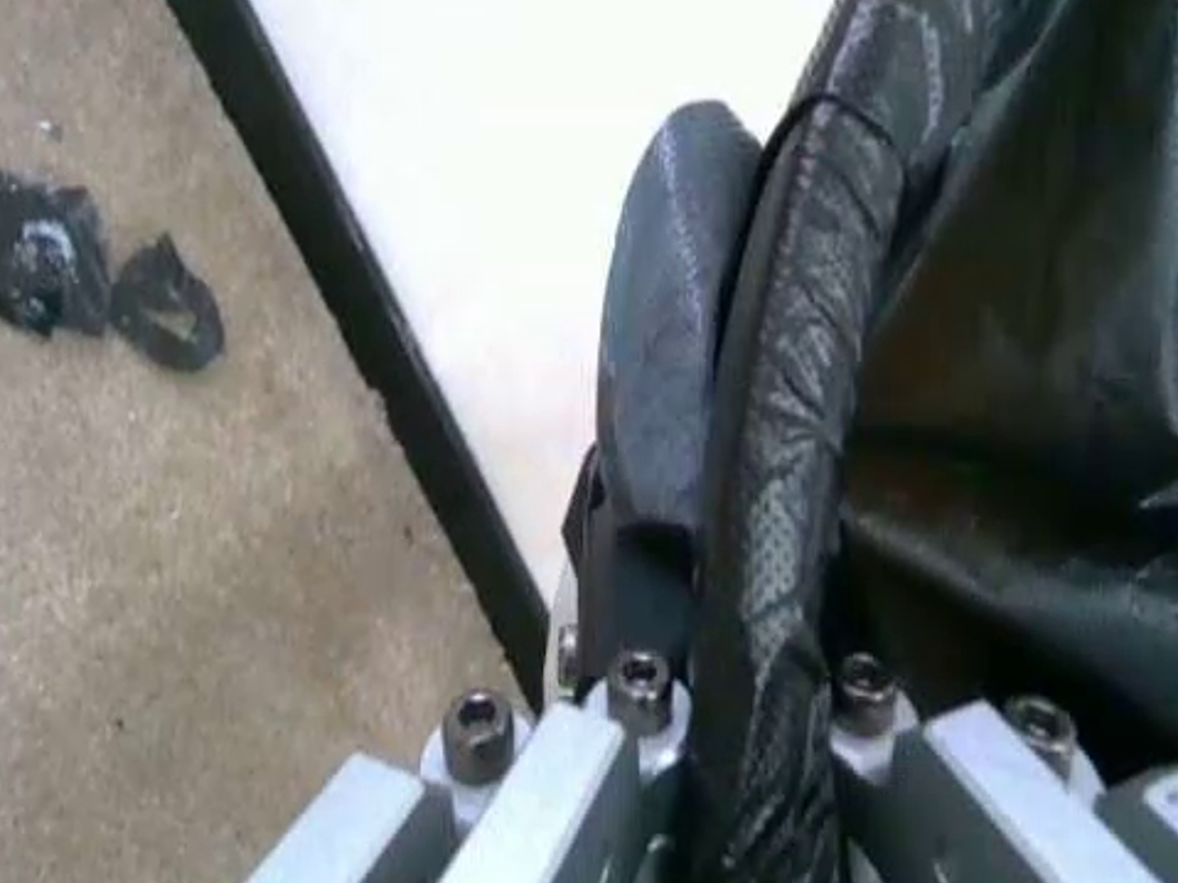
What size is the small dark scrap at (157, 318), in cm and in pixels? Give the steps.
Real size ≈ 5.3 cm
Endpoints: (129, 341), (203, 283)
Size in the image = sqrt((203 - 129)^2 + (341 - 283)^2) = 94 px
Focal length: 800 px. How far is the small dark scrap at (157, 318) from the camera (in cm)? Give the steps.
Depth = focal length * real size / size in the image = 800 * 5.3 / 94 = 45.1 cm
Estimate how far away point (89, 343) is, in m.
0.435
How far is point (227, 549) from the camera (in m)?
0.468
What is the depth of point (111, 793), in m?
0.389
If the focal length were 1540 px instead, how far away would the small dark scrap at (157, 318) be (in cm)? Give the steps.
Depth = focal length * real size / size in the image = 1540 * 5.3 / 94 = 86.8 cm
